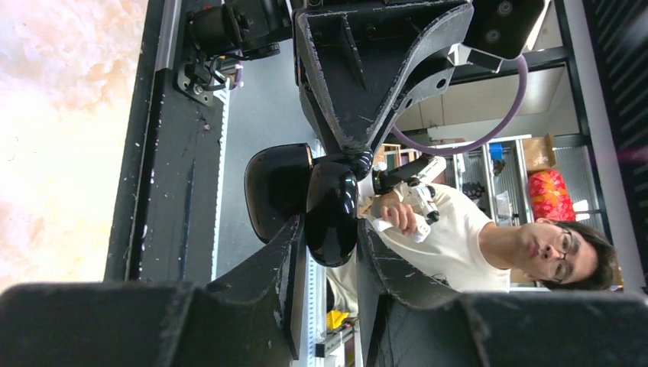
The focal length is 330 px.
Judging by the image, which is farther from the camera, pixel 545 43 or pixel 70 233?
pixel 545 43

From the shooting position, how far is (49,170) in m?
0.286

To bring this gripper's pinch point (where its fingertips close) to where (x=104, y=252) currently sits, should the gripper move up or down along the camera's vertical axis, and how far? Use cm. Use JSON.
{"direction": "down", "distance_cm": 4.9}

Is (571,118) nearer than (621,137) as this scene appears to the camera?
No

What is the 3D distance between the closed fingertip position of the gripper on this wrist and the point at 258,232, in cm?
3.2

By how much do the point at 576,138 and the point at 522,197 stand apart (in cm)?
97.3

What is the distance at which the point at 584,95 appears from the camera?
360.3cm

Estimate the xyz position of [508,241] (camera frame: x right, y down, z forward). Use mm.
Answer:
(533, 172, 977)

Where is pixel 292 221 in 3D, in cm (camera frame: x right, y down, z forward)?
(-1.5, 1.6, 13.7)

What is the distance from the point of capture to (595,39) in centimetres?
363.1

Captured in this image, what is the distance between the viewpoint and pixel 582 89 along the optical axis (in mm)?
3618

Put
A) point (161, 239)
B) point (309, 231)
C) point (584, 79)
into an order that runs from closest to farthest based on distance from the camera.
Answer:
point (309, 231), point (161, 239), point (584, 79)

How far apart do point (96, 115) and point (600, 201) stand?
4.365m

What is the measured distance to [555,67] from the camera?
156.31 inches

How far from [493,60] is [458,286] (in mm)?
972

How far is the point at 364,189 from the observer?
43.71 inches

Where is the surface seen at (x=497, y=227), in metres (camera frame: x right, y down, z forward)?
(0.530, 0.139, 1.039)

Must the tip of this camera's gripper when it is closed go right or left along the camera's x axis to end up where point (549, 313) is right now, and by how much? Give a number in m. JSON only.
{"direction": "right", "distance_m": 0.022}

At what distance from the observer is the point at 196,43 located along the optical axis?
45.8 centimetres

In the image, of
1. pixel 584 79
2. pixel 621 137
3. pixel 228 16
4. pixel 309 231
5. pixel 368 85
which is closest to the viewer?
pixel 309 231

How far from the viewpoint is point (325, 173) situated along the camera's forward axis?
0.421 feet

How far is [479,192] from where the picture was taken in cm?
359.1

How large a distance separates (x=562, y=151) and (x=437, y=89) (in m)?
4.233

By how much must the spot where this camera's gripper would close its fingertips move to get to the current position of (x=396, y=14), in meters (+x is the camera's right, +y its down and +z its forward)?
(0.037, -0.111, 0.029)

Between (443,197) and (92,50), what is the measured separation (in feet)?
3.357

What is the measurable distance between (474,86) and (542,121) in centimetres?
91.7

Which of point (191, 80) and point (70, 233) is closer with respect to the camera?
point (70, 233)
